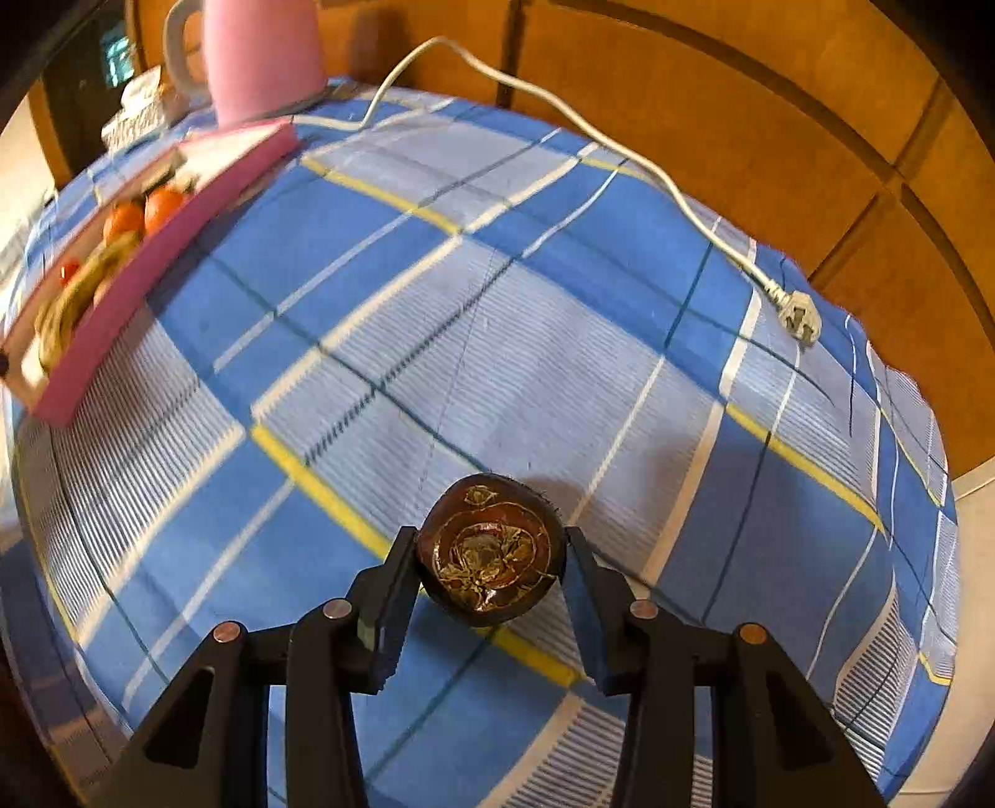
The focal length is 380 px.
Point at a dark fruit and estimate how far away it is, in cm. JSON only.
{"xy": [492, 550], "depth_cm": 10.2}
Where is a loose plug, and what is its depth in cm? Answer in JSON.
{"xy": [800, 314], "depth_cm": 19.7}
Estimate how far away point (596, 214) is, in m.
0.228
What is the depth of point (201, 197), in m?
0.166
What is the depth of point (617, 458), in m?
0.159
